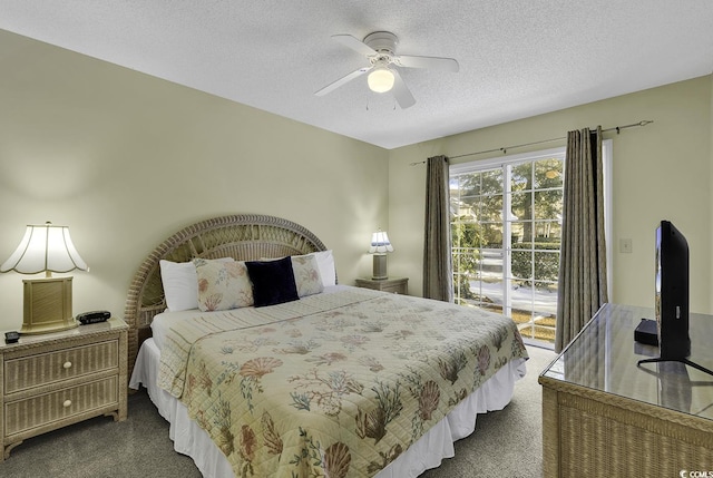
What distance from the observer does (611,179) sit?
10.5 ft

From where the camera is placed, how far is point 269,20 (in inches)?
80.5

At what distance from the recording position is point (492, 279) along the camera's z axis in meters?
4.12

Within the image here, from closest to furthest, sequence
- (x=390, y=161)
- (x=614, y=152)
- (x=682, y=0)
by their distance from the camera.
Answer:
1. (x=682, y=0)
2. (x=614, y=152)
3. (x=390, y=161)

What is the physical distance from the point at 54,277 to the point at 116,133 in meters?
1.19

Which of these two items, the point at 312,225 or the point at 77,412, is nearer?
the point at 77,412

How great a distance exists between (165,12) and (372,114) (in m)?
2.07

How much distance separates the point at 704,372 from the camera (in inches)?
40.2

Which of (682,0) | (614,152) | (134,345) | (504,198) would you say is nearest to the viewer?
(682,0)

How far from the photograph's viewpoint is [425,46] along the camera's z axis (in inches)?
91.0

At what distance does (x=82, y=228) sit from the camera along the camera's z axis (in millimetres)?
2500

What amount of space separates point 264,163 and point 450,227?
2.49 metres

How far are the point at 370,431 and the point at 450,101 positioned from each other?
3000 millimetres

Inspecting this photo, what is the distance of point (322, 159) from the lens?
416 centimetres

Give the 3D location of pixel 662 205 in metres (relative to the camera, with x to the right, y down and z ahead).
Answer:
(2.73, -0.30, 2.96)

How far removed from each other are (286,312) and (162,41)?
6.91 feet

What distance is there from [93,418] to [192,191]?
188 cm

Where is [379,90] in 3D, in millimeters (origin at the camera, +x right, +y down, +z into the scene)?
(152, -984, 2197)

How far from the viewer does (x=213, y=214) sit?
3.20 metres

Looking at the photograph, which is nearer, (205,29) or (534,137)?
(205,29)

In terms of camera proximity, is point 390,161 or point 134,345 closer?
point 134,345

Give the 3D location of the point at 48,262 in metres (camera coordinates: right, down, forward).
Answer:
(-1.96, 0.15, 2.11)

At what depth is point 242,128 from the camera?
339 centimetres
